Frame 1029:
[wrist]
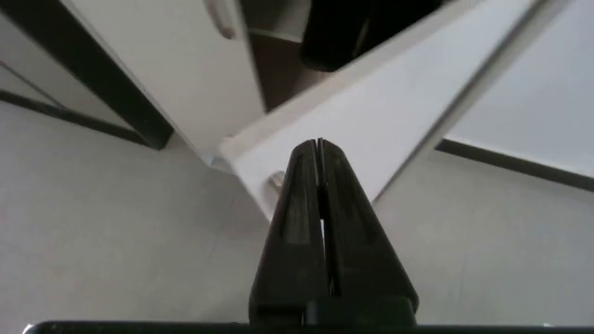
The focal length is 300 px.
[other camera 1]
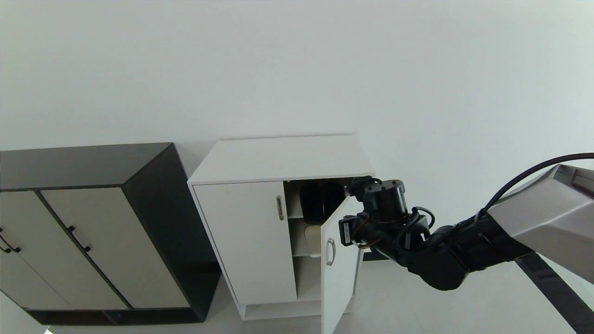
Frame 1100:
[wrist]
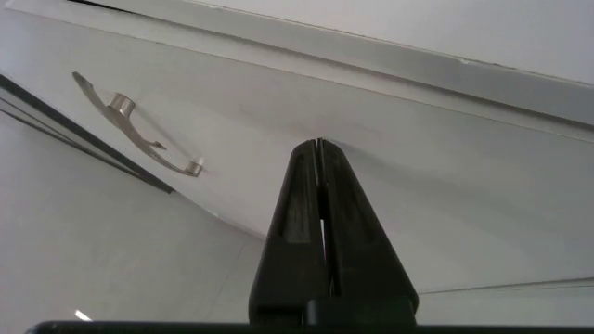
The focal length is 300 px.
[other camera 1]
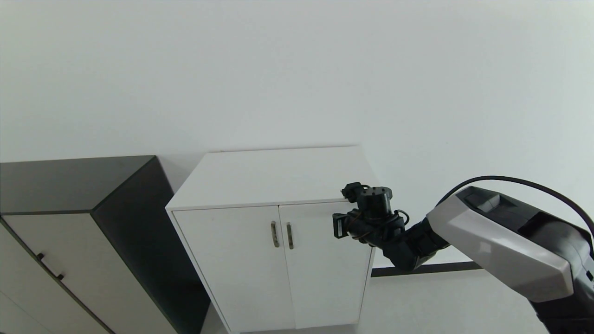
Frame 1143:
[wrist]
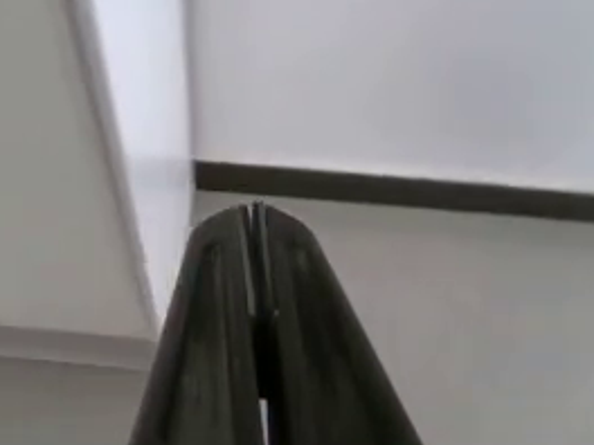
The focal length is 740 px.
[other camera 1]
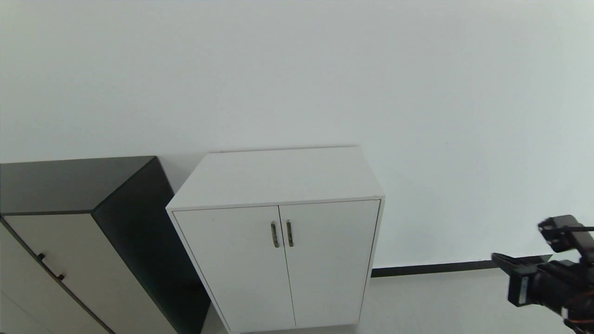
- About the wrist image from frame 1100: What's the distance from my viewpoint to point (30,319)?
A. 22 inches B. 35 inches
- B
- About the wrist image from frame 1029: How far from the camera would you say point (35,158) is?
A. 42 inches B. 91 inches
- A
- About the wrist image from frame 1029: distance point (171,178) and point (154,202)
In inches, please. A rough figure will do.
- 4 inches
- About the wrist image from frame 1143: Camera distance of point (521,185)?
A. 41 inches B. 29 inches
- A
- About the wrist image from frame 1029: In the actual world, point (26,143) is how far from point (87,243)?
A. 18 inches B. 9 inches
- A
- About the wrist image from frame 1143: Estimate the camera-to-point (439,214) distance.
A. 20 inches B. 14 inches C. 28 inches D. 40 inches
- D
